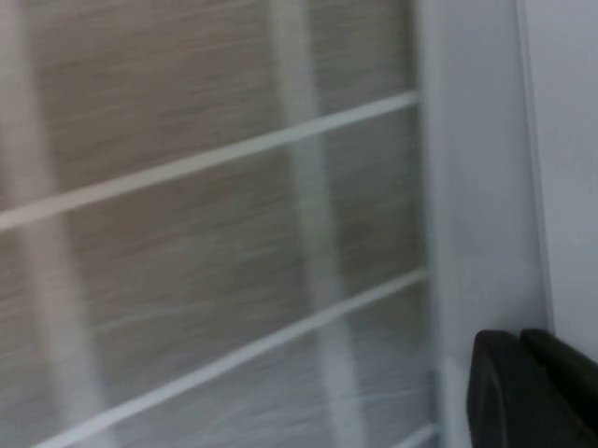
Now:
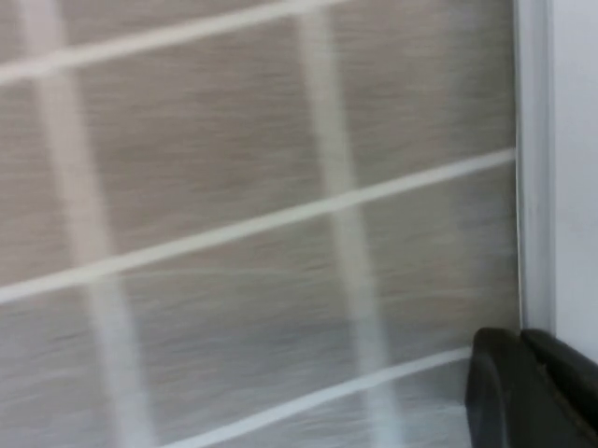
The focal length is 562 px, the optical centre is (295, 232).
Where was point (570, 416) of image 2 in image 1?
on the gripper
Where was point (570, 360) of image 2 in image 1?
on the gripper
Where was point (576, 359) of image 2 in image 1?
on the gripper
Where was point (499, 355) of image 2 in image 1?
on the gripper
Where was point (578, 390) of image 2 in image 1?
on the gripper
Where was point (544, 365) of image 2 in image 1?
on the gripper
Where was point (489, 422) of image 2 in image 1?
on the gripper
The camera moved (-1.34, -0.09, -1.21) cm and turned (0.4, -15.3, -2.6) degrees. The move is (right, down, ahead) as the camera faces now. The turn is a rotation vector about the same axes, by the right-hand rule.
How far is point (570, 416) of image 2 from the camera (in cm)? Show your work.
In image 1: it moves with the camera, so can't triangulate
Depth by eye ≈ 7.9 cm
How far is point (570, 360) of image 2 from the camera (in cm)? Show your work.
In image 1: it moves with the camera, so can't triangulate
Depth by eye ≈ 9.6 cm
